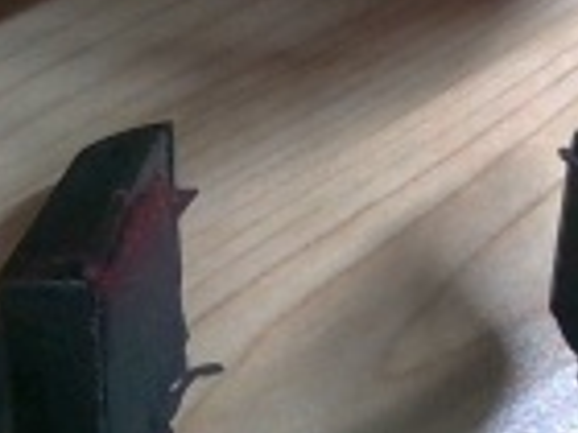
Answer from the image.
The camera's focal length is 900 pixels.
what's the real distance the point at column 138, row 270 to the point at column 489, row 373
Use mm. Leave out the unit. 54
Of the point at column 472, row 84 and the point at column 43, row 191, which has the smaller depth? point at column 43, row 191
Find the depth of the point at column 138, row 270. Use mm. Leave out the unit. 79
